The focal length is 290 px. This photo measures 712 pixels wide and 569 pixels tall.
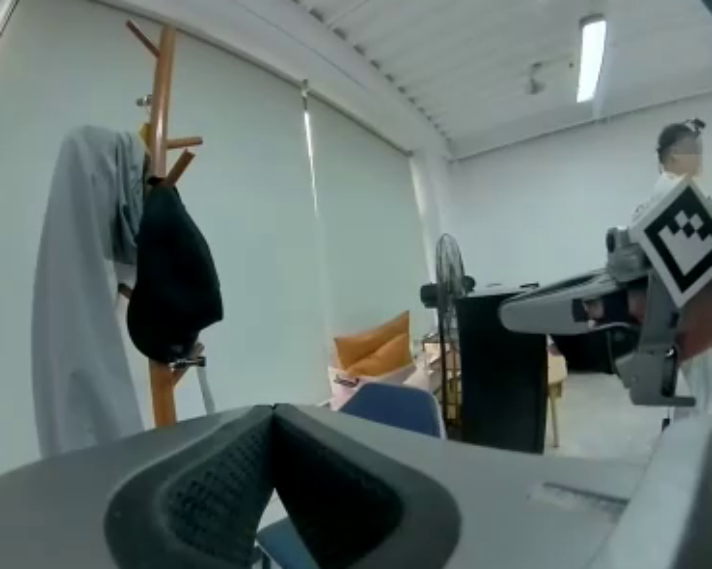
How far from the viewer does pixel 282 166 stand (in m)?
1.475

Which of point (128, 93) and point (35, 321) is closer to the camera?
point (35, 321)

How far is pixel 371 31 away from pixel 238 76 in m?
1.090

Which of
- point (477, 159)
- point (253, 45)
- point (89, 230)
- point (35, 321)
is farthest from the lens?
point (477, 159)

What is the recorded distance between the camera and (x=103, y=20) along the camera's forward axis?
62.6cm

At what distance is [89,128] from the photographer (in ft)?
0.606

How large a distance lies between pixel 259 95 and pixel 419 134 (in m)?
2.023

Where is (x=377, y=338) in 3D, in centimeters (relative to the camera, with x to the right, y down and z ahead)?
(12.4, 30.5, 167.3)

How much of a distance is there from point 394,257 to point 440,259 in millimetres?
777

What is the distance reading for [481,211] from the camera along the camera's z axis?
371.1 centimetres

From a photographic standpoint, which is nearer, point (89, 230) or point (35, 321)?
point (35, 321)

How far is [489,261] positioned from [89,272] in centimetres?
401.6

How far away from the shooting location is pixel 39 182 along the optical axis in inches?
21.00

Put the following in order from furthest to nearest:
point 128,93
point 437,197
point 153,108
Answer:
1. point 437,197
2. point 128,93
3. point 153,108

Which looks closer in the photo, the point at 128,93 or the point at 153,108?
the point at 153,108

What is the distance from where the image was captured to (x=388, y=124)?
2463mm

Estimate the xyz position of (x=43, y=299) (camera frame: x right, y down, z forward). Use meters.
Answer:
(-0.239, 0.018, 0.144)

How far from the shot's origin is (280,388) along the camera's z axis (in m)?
1.379

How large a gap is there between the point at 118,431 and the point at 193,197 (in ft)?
3.557

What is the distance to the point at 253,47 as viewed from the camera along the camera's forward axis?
4.092ft

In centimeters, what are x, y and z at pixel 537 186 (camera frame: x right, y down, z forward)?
(226.3, -113.8, 336.2)

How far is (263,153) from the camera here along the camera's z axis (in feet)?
4.475

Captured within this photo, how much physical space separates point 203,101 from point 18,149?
0.835m
